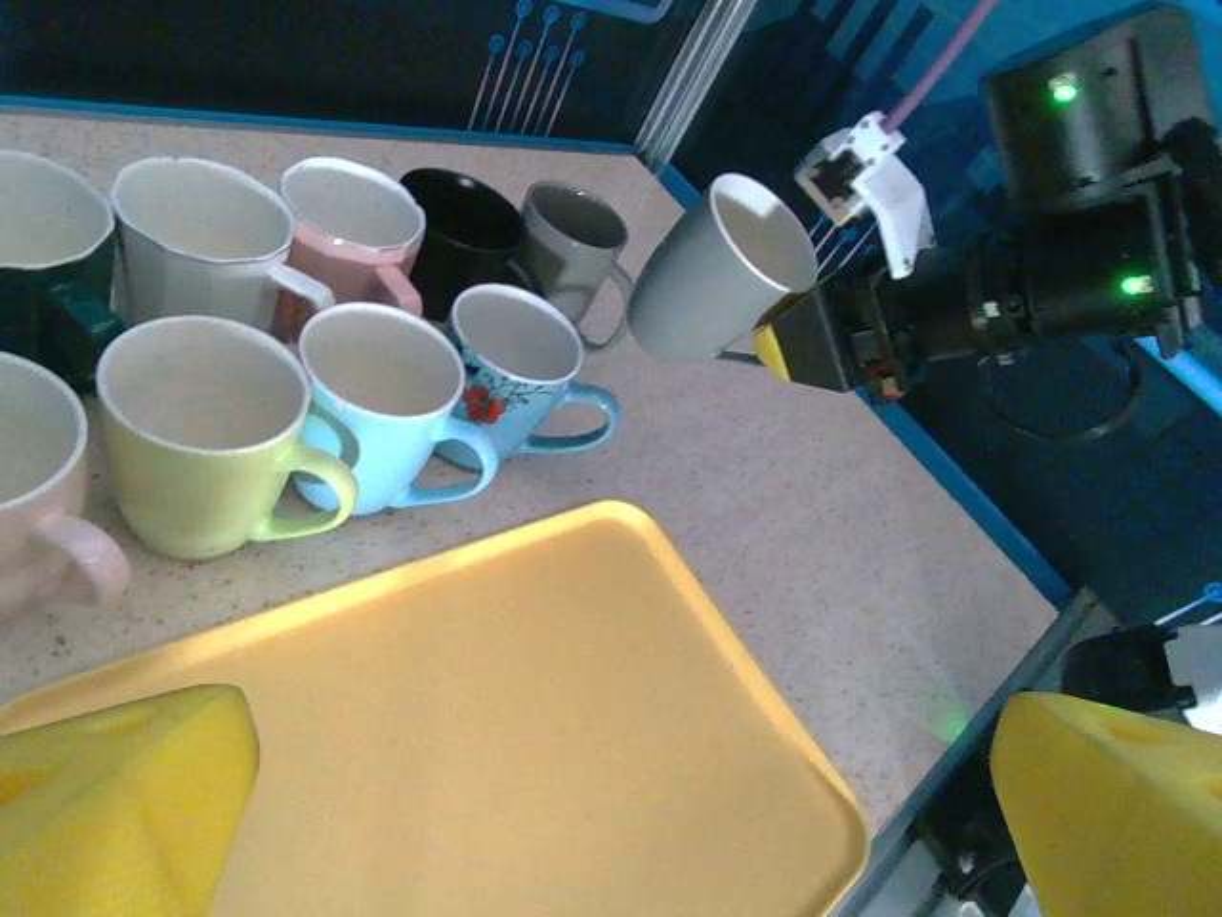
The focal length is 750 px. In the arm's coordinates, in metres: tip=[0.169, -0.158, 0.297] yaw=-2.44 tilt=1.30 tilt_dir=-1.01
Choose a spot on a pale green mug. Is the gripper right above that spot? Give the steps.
Pale green mug: at (205, 396)
Spot straight below the gripper: below the picture
Error right in the picture ≈ -0.118 m
Error up in the picture ≈ 0.221 m
Picture right, in the arm's axes = (cos(yaw), sin(yaw)) = (cos(-2.44), sin(-2.44)) = (-0.764, -0.645)
Picture up, in the arm's axes = (-sin(yaw), cos(yaw)) = (0.645, -0.764)
Move = error right × picture right + error up × picture up = -0.118 × (-0.764, -0.645) + 0.221 × (0.645, -0.764) = (0.233, -0.093) m
Target = tip + move = (0.169, -0.158) + (0.233, -0.093) = (0.402, -0.251) m
Length of the move = √(0.233² + (-0.093)²) = 0.251 m
Lined up (within 0.02 m)? 0.251 ≥ 0.02, so no
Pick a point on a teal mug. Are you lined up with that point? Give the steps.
Teal mug: at (520, 344)
Spot straight below the gripper: below the picture
Error right in the picture ≈ 0.025 m
Error up in the picture ≈ 0.341 m
Picture right, in the arm's axes = (cos(yaw), sin(yaw)) = (cos(-2.44), sin(-2.44)) = (-0.764, -0.645)
Picture up, in the arm's axes = (-sin(yaw), cos(yaw)) = (0.645, -0.764)
Move = error right × picture right + error up × picture up = 0.025 × (-0.764, -0.645) + 0.341 × (0.645, -0.764) = (0.201, -0.277) m
Target = tip + move = (0.169, -0.158) + (0.201, -0.277) = (0.370, -0.435) m
Length of the move = √(0.201² + (-0.277)²) = 0.342 m
Lined up (within 0.02 m)? 0.342 ≥ 0.02, so no
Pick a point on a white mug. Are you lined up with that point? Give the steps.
White mug: at (205, 234)
Spot straight below the gripper: below the picture
Error right in the picture ≈ -0.158 m
Error up in the picture ≈ 0.322 m
Picture right, in the arm's axes = (cos(yaw), sin(yaw)) = (cos(-2.44), sin(-2.44)) = (-0.764, -0.645)
Picture up, in the arm's axes = (-sin(yaw), cos(yaw)) = (0.645, -0.764)
Move = error right × picture right + error up × picture up = -0.158 × (-0.764, -0.645) + 0.322 × (0.645, -0.764) = (0.328, -0.144) m
Target = tip + move = (0.169, -0.158) + (0.328, -0.144) = (0.497, -0.302) m
Length of the move = √(0.328² + (-0.144)²) = 0.358 m
Lined up (within 0.02 m)? 0.358 ≥ 0.02, so no
